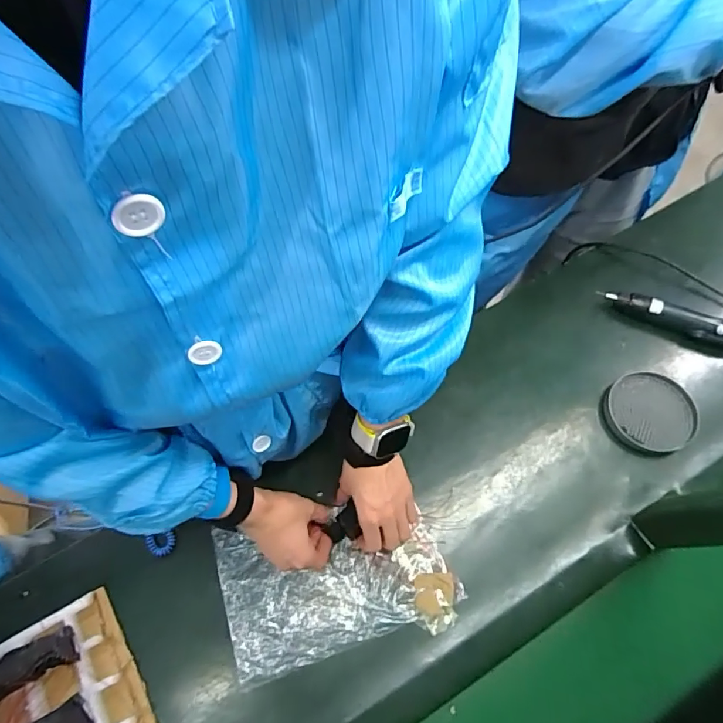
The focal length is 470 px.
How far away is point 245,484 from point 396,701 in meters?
0.32

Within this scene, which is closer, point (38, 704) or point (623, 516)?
point (38, 704)

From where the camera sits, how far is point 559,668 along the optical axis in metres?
0.61

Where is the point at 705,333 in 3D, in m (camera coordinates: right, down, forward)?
(0.500, -0.040, 0.704)

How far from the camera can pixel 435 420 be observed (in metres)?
0.68

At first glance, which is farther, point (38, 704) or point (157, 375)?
point (38, 704)

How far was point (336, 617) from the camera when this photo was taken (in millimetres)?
561

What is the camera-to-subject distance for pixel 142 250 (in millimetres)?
199

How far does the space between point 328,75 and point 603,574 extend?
62.7 cm

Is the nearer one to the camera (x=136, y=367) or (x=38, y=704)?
(x=136, y=367)

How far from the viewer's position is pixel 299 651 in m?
0.55

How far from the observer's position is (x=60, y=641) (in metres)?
0.51

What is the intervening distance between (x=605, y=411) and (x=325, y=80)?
61.6 cm

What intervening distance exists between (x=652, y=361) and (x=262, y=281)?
2.256ft

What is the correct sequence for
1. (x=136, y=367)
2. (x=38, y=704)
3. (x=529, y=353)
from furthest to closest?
(x=529, y=353)
(x=38, y=704)
(x=136, y=367)

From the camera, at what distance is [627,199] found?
76.5 centimetres

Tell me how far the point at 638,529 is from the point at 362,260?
0.56m

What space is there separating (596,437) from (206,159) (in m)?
0.65

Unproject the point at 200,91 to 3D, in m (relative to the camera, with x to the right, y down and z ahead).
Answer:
(-0.055, -0.093, 0.161)

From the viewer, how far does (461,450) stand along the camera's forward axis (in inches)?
26.07

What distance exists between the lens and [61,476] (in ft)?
1.05

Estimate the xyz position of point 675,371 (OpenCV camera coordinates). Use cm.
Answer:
(47.6, 1.6, 73.1)

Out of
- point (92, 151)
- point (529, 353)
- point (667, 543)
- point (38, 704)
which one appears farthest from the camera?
point (529, 353)
